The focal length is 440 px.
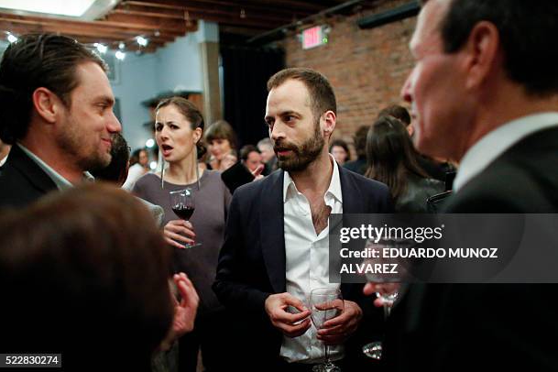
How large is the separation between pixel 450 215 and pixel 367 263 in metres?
0.71

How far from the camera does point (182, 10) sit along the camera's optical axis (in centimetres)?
678

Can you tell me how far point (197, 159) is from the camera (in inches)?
103

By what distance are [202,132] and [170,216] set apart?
0.62 m

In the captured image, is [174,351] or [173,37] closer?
[174,351]

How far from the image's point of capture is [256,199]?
1716 millimetres

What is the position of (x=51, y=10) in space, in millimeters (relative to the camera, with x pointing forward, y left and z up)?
(4283, 2234, 1725)

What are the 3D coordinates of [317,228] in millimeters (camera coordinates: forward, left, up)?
(1668, -147, -163)

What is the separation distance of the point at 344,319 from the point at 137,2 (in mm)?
5962

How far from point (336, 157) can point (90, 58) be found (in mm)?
4323

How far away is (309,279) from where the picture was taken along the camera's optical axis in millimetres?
1593

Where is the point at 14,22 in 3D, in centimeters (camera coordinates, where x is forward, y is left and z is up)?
(550, 334, 206)

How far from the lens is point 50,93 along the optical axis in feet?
3.89

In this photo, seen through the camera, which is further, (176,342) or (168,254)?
(176,342)

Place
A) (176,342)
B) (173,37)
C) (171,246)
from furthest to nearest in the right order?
(173,37) → (171,246) → (176,342)

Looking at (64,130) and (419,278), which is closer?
(419,278)

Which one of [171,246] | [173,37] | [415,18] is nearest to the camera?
[171,246]

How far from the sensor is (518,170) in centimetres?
61

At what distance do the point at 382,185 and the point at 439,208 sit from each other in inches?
13.4

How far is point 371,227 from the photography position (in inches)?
66.0

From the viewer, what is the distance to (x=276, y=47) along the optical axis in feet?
29.0

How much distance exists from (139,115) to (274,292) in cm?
926

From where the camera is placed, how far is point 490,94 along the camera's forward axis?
2.30 feet
